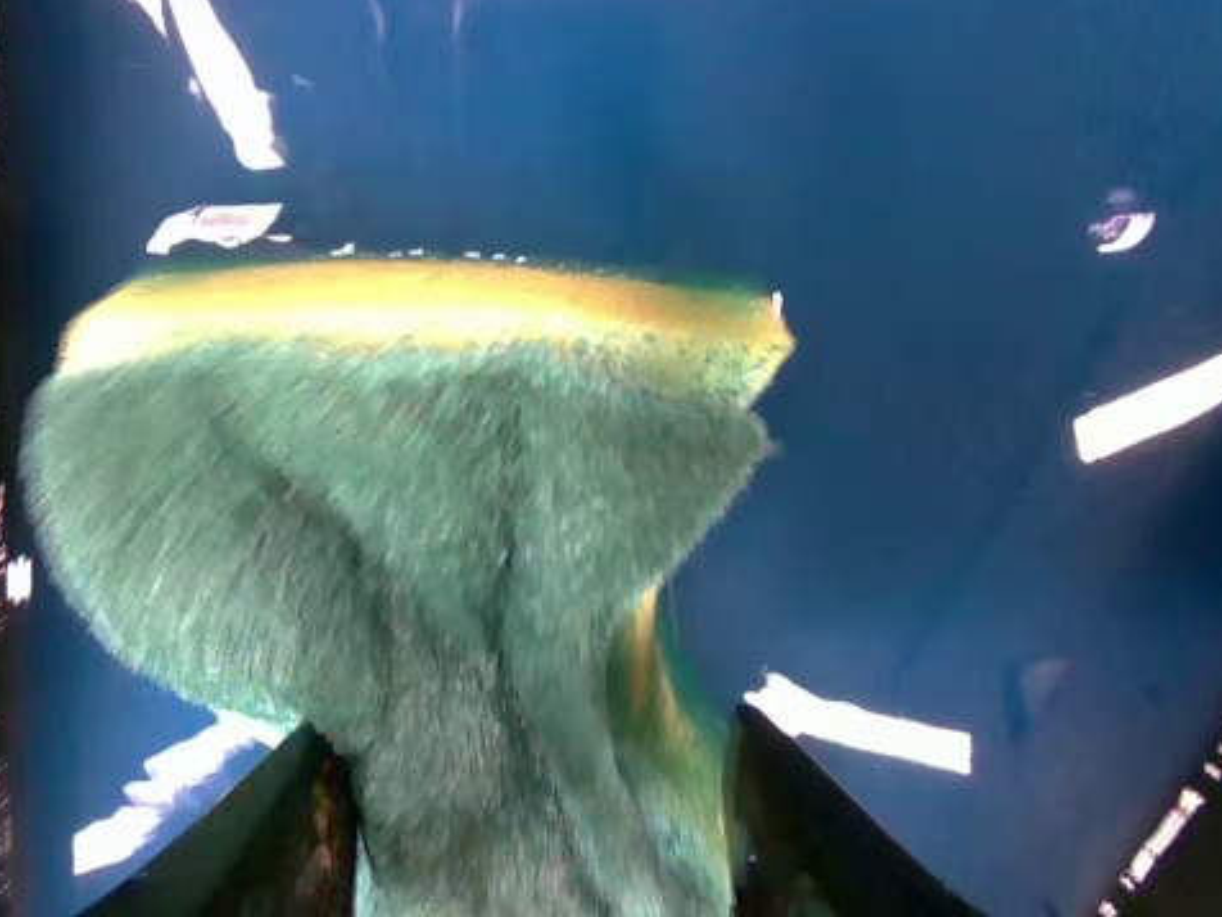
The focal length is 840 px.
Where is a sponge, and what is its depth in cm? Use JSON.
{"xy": [383, 463], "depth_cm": 8.1}
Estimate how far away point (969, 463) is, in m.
0.107
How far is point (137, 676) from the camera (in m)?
0.116
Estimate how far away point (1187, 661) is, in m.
0.118
